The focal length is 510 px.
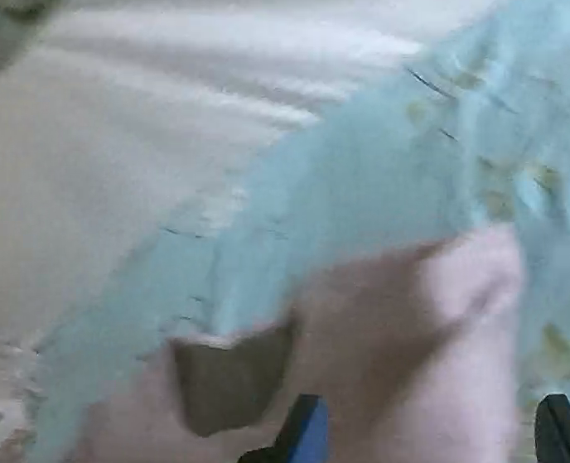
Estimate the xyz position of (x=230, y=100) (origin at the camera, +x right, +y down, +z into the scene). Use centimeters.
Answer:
(-5.8, -12.7, 49.5)

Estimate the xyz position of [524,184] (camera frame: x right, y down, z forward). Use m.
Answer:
(0.149, -0.032, 0.298)

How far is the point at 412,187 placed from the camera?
0.384 m

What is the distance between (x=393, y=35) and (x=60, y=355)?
2.088 feet

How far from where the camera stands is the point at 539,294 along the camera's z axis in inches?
9.53

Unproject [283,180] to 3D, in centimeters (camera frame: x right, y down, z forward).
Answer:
(-0.2, -5.1, 51.5)

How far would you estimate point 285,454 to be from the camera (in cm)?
9.5

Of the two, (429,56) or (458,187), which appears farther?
(429,56)

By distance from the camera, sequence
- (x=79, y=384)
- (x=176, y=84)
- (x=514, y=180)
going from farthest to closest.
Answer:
(x=79, y=384) → (x=176, y=84) → (x=514, y=180)

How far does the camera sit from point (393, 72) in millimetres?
458

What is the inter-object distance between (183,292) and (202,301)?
0.137ft

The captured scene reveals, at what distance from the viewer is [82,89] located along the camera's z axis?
0.496 meters

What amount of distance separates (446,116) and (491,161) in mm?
86

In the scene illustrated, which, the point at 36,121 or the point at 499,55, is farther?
the point at 36,121

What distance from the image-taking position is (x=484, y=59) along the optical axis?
0.414 metres

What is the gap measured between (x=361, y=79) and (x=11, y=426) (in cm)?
69.0

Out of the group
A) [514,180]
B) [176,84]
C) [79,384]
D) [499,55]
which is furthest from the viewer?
[79,384]

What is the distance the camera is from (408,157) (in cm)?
40.6

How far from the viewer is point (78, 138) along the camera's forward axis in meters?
0.528

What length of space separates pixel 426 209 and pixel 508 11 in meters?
0.214

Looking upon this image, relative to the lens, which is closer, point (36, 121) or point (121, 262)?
point (36, 121)

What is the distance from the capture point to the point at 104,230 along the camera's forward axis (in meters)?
0.600

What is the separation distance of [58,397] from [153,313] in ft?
0.819
